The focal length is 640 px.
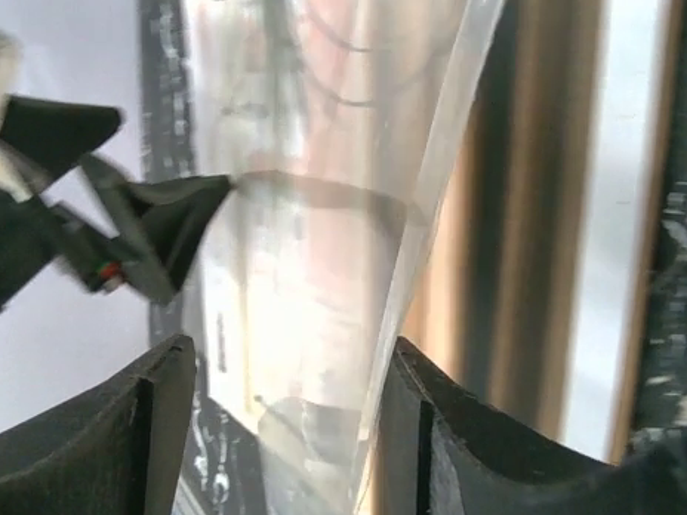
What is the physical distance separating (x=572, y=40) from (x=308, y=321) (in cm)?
18.9

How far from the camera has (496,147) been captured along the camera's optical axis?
20.8 centimetres

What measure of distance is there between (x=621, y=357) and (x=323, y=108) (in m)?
0.163

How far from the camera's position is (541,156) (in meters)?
0.196

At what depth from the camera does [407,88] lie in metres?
0.238

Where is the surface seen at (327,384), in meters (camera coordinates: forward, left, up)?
(0.320, 0.008, -0.063)

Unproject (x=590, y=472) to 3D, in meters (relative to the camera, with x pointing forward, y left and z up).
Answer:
(0.081, -0.031, -0.027)

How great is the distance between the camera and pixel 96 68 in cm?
50.8

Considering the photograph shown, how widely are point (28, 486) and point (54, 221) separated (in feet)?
0.807

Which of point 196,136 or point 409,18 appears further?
point 196,136

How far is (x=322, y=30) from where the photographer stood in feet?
0.901

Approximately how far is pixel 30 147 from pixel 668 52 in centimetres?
31.2

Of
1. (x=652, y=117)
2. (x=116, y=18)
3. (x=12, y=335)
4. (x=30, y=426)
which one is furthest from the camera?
(x=12, y=335)

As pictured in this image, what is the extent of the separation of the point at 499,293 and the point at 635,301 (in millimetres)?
47

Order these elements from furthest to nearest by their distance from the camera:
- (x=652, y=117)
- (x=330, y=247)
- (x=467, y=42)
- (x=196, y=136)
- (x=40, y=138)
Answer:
(x=196, y=136)
(x=40, y=138)
(x=330, y=247)
(x=467, y=42)
(x=652, y=117)

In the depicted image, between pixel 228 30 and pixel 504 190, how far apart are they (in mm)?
204

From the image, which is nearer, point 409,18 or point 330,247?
point 409,18

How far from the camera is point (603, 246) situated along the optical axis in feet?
0.601

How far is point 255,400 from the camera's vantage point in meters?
0.394

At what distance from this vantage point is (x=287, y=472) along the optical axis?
37.7cm

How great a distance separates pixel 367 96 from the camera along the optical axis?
0.257 meters

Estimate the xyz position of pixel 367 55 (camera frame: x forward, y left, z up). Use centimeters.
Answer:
(25.3, -0.9, 7.9)

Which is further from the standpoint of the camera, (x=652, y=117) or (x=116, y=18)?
(x=116, y=18)
